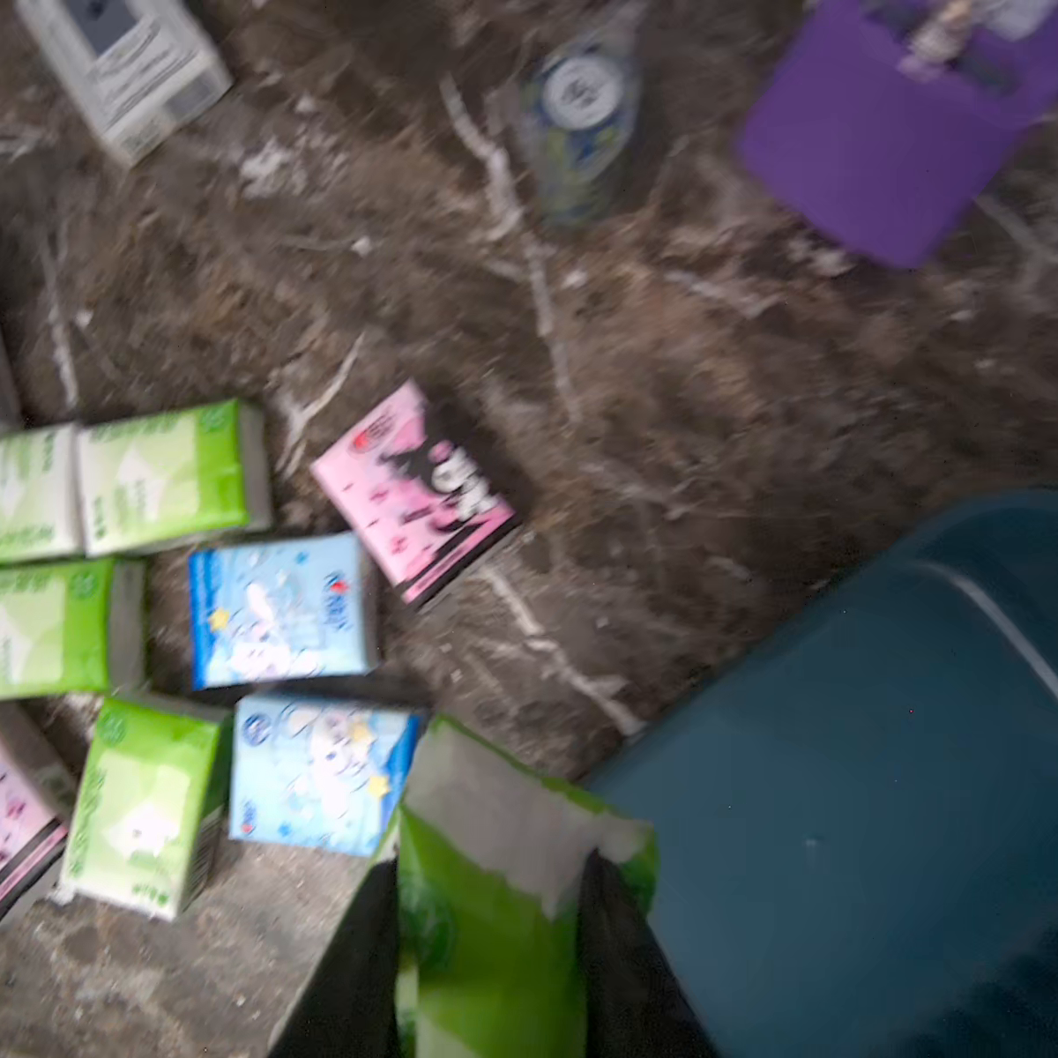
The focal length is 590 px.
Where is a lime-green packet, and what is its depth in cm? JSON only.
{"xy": [48, 626], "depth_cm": 24.4}
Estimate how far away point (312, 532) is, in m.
0.267
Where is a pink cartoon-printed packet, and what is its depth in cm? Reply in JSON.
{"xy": [400, 479], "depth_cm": 23.6}
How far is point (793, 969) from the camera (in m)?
0.228
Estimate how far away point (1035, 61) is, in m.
0.175
